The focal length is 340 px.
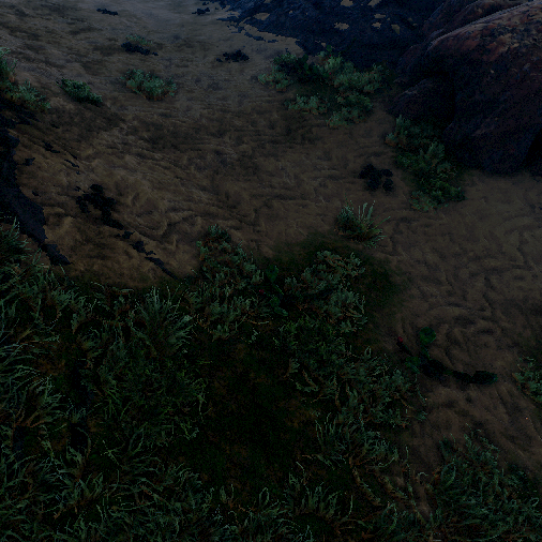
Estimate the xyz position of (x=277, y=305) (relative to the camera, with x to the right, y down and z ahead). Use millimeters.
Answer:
(54, 319, 3063)

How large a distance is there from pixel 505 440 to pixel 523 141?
570 centimetres

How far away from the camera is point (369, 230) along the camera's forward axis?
15.2ft

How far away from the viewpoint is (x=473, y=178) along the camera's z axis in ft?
21.6

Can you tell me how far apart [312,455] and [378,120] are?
744 cm

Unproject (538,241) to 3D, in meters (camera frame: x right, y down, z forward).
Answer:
(4.08, -0.43, 5.54)

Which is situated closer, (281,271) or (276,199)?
(281,271)

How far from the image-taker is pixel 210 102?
24.0 feet

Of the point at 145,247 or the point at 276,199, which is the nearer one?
the point at 145,247

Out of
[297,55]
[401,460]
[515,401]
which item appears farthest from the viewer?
[297,55]

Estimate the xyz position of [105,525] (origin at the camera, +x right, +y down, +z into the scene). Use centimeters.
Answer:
(-67, 103, 128)

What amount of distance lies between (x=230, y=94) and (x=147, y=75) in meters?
1.87

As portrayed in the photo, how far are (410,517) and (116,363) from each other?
2.02 m

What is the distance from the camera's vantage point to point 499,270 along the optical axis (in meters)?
4.97

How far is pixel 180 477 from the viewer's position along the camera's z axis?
1601 millimetres

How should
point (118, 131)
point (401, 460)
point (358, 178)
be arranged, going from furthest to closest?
point (358, 178) → point (118, 131) → point (401, 460)

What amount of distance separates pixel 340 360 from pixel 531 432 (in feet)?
6.19

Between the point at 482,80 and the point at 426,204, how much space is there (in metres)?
2.73

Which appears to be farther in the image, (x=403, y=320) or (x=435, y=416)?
(x=403, y=320)

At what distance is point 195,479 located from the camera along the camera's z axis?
1.61 m

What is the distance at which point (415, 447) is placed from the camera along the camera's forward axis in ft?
8.56

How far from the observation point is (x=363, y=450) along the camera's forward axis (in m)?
2.24

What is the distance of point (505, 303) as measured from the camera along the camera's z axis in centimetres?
451
